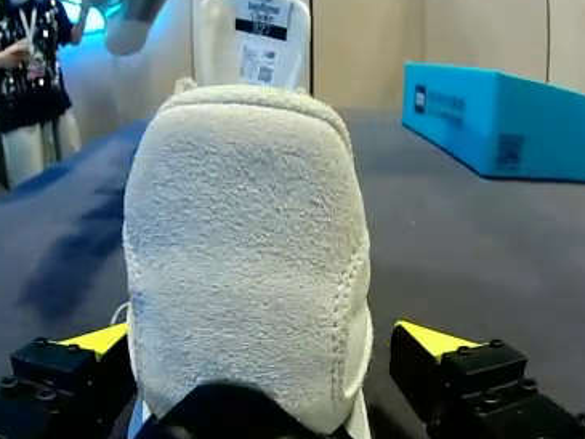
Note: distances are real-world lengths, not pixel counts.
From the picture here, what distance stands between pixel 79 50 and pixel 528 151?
7.399 ft

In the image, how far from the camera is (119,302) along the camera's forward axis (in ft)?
0.594

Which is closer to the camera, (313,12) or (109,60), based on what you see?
(313,12)

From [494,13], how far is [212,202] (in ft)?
7.007

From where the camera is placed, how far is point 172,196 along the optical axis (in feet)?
0.205

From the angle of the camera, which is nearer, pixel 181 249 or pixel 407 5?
pixel 181 249

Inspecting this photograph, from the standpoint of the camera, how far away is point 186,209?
62 millimetres

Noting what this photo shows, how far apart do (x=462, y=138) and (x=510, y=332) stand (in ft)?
1.187

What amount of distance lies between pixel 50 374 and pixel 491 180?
0.467 m

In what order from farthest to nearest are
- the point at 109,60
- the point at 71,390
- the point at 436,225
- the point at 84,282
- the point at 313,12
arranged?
the point at 109,60 → the point at 313,12 → the point at 436,225 → the point at 84,282 → the point at 71,390

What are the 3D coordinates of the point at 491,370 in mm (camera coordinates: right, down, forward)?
(49, 38, 67)

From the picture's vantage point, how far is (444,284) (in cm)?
20.4

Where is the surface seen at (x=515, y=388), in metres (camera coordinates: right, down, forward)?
(0.056, 0.043, 0.063)

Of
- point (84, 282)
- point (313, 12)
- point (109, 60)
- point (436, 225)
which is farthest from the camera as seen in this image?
point (109, 60)

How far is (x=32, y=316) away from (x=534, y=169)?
57.4cm

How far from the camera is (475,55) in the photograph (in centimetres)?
157.4

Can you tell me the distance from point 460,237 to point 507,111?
0.225m

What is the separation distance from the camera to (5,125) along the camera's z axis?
3.202 feet

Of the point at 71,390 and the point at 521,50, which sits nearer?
the point at 71,390

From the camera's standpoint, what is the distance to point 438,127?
20.63 inches

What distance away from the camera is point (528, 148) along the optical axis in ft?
1.234

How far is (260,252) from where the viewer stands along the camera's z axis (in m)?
0.062

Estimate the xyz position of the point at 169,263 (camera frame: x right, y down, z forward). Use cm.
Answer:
(-2.4, 0.9, 6.3)
